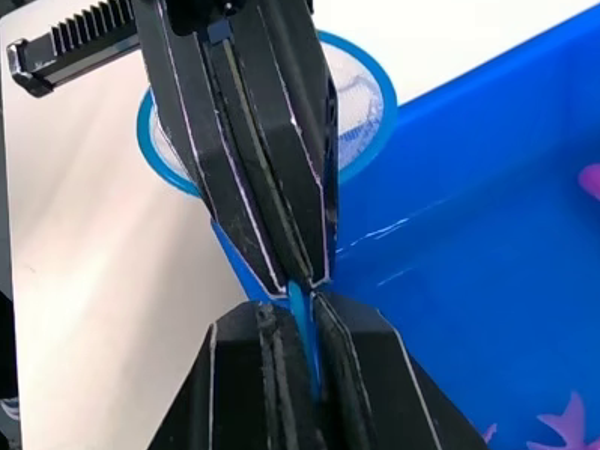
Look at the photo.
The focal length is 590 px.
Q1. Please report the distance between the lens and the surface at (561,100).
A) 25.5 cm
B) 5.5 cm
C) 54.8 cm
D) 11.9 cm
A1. A)

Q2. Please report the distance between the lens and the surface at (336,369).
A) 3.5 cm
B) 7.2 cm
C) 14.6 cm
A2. B)

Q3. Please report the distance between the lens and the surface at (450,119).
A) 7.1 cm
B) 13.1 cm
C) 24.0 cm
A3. C)

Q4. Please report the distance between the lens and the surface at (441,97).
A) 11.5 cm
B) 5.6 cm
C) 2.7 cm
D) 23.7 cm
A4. D)

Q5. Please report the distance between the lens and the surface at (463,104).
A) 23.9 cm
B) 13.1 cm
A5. A)

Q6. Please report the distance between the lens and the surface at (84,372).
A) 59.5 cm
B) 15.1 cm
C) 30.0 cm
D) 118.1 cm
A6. C)

